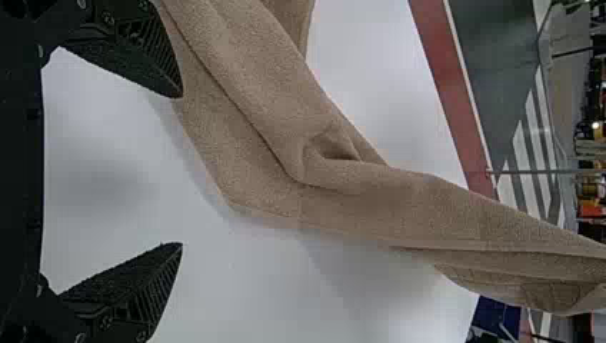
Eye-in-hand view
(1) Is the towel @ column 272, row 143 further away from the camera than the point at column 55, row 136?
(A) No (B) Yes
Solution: (B) Yes
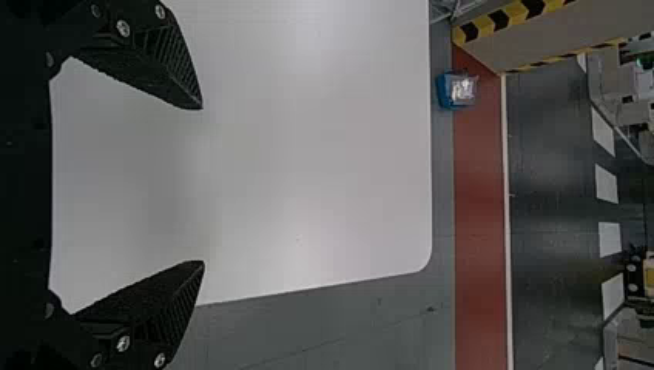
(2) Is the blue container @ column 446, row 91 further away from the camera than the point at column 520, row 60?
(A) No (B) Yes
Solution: (A) No
